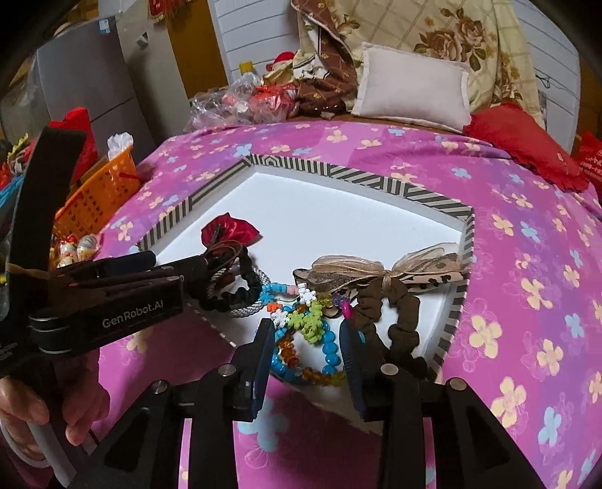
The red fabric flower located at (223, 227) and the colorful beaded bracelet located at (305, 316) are one hundred fifty millimetres apart.
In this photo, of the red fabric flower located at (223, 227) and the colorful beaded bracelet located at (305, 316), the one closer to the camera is the colorful beaded bracelet.
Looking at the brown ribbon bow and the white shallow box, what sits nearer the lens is the brown ribbon bow.
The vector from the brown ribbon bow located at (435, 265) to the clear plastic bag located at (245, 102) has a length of nine hundred ten millimetres.
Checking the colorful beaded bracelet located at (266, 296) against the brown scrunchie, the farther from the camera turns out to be the colorful beaded bracelet.
